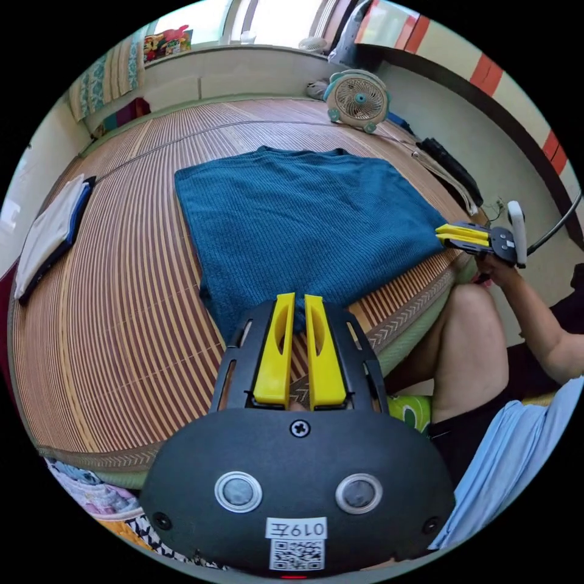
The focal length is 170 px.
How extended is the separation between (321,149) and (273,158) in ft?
0.816

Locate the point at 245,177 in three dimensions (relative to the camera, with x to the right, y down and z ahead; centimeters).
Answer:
(-11.1, -26.2, 31.5)

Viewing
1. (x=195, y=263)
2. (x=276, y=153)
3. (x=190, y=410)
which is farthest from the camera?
(x=276, y=153)

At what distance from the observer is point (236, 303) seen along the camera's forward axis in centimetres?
21.7

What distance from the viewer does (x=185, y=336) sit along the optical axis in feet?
0.732

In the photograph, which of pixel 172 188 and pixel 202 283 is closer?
pixel 202 283

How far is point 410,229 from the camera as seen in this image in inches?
14.08

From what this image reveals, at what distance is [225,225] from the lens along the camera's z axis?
0.253 metres

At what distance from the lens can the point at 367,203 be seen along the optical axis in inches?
15.27

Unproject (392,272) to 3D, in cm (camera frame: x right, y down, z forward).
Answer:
(19.5, -4.8, 31.0)

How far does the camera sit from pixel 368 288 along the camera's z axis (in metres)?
0.291

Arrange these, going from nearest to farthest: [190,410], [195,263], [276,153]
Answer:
1. [190,410]
2. [195,263]
3. [276,153]

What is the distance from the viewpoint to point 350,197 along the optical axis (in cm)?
36.9

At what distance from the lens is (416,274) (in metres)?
0.368

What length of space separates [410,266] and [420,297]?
0.082 m

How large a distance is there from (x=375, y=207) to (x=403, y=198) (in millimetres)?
175

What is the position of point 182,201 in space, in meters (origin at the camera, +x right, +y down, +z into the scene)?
(-0.219, -0.184, 0.259)

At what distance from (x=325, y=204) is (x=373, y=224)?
12.1 cm

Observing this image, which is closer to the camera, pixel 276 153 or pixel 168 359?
pixel 168 359

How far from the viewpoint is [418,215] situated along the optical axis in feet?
1.339

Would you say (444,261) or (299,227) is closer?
(299,227)

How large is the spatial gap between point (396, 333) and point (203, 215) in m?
0.426

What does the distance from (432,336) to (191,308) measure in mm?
681
